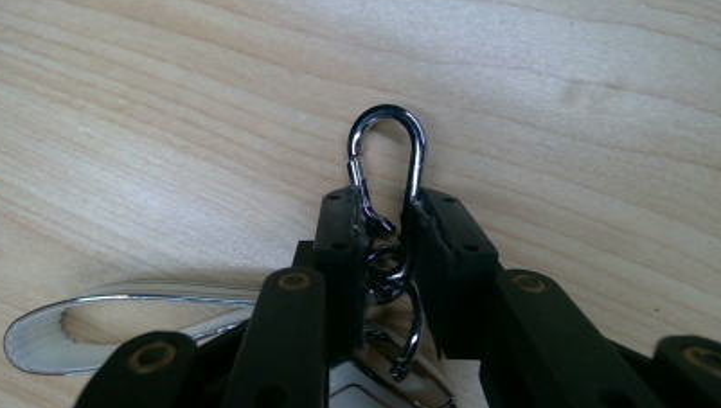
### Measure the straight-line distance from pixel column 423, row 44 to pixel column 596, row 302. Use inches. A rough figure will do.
My estimate is 3 inches.

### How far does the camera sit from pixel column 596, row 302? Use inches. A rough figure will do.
Maybe 4 inches.

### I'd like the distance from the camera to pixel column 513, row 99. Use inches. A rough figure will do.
Roughly 4 inches.

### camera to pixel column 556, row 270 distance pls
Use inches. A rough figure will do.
Close to 4 inches.

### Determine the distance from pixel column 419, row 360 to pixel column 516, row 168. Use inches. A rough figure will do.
roughly 2 inches

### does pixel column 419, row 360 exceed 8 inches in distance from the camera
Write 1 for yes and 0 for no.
0

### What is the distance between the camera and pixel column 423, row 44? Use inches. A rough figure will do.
4 inches from the camera.

